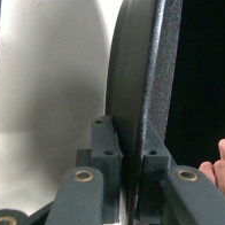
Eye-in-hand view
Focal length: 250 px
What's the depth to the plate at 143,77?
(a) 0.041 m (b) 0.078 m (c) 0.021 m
(b)
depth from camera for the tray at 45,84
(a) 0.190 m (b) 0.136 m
(b)
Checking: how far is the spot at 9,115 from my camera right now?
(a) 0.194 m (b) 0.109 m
(b)
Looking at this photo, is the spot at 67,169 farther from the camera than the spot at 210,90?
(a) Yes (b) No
(b)
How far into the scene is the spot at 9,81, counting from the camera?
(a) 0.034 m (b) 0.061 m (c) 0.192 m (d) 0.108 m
(d)
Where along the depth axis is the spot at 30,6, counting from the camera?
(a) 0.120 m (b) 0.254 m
(a)
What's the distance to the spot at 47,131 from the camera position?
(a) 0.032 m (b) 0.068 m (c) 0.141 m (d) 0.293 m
(c)
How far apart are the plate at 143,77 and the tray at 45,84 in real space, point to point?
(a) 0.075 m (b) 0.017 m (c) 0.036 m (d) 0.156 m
(a)
